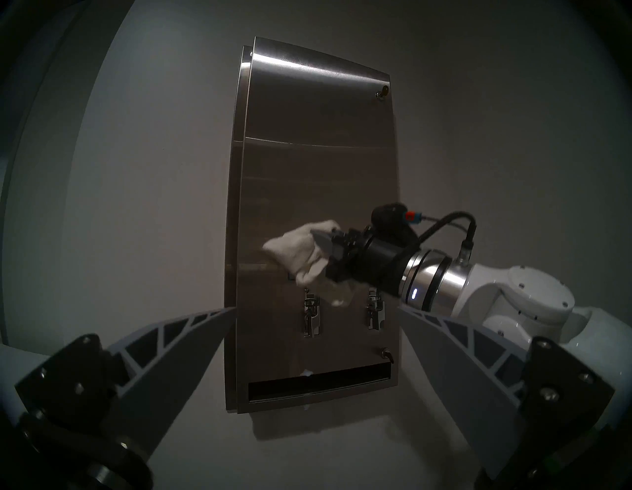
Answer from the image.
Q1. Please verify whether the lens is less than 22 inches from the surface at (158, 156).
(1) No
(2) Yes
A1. (2)

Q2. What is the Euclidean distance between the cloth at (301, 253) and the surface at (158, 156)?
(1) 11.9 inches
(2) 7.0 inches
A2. (1)

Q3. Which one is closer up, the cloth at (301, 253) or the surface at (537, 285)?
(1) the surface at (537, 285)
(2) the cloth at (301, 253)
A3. (1)

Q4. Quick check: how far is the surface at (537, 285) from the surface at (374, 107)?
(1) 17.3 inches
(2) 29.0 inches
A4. (1)

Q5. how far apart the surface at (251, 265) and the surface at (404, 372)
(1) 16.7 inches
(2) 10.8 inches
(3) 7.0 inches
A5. (1)

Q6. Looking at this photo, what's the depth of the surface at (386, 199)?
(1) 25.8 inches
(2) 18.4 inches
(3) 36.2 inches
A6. (2)

